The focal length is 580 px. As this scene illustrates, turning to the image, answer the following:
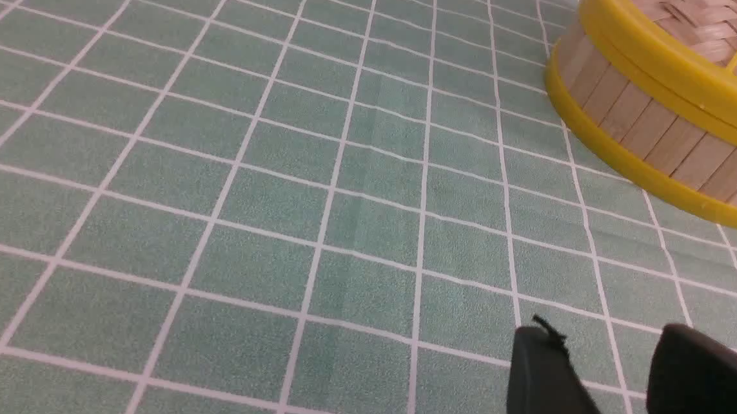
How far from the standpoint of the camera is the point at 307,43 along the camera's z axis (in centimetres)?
37.7

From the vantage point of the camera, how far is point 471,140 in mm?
351

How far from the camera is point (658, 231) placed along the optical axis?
339 mm

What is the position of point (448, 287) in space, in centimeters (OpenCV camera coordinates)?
(3.6, 3.7, 26.3)

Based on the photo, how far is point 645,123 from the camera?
1.172 ft

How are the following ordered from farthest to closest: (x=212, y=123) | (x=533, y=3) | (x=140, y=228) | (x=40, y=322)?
(x=533, y=3) → (x=212, y=123) → (x=140, y=228) → (x=40, y=322)

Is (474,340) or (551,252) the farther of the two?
(551,252)

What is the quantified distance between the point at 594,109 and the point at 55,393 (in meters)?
0.34

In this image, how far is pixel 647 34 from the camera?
1.127ft

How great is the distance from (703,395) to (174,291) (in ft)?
0.60

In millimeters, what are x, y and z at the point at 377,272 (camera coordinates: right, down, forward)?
(4, 29, 258)

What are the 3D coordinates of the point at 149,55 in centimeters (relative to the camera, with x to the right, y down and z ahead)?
(-11.9, -8.3, 32.3)

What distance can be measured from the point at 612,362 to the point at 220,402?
0.17 metres

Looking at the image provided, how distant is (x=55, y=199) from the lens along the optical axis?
9.42 inches

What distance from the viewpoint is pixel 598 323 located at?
0.27 meters

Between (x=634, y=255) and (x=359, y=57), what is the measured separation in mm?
206

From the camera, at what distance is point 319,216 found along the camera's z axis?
0.27m

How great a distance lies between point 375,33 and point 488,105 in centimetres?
9.6

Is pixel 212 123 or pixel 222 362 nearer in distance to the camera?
pixel 222 362

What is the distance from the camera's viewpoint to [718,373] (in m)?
0.10

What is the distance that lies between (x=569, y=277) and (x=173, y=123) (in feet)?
0.69

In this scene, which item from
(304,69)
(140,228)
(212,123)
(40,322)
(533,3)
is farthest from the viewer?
(533,3)
